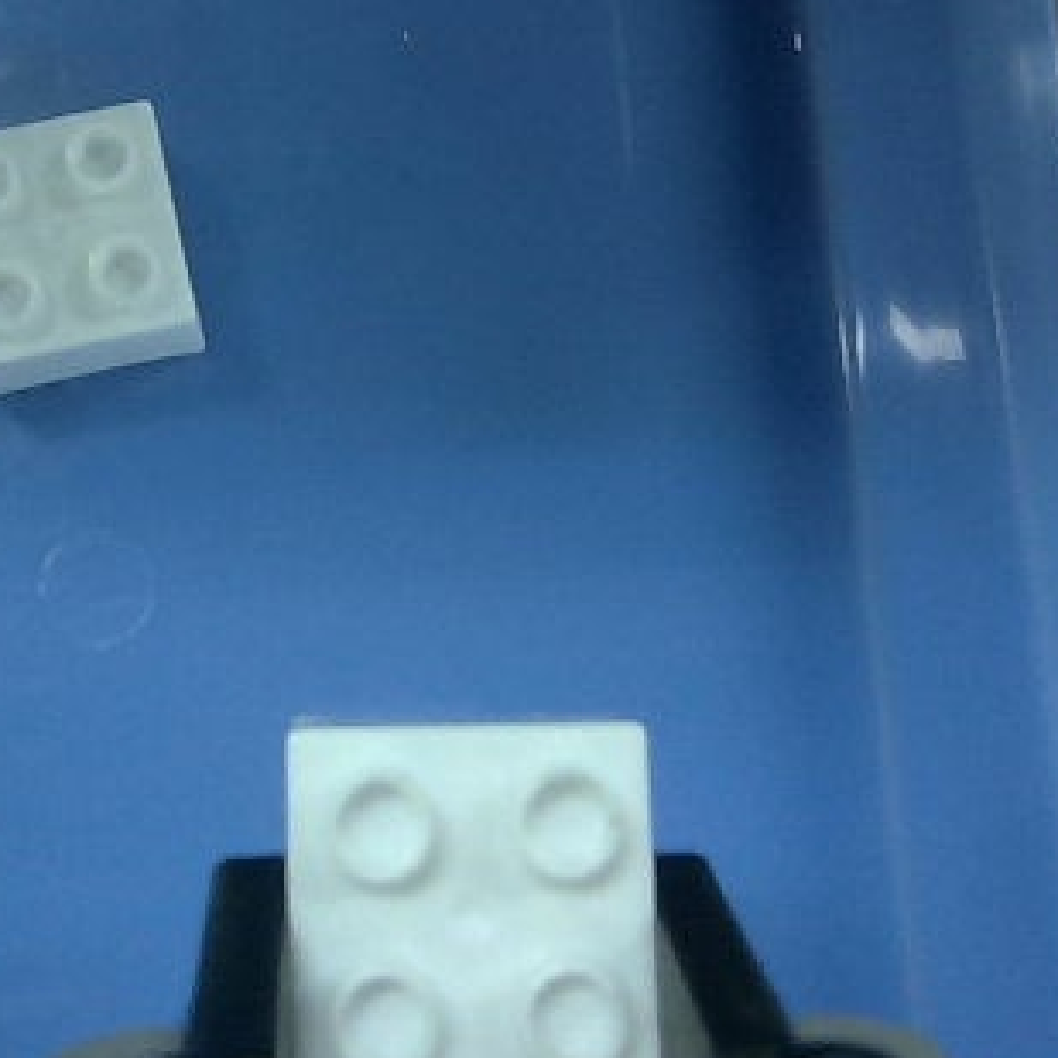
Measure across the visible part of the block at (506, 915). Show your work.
Physical size ~ 3.2 cm
Opposite edges: (289, 915), (652, 915)
Apparent size = 652 - 289 = 363 px
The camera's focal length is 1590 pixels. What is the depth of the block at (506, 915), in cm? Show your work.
Depth = focal length * physical size / apparent size = 1590 * 3.2 / 363 = 14.0 cm
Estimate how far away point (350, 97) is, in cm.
24.1
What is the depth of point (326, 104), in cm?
24.1
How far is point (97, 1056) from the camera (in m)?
0.12
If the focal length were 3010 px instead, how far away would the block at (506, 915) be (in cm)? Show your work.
Depth = focal length * physical size / apparent size = 3010 * 3.2 / 363 = 26.5 cm
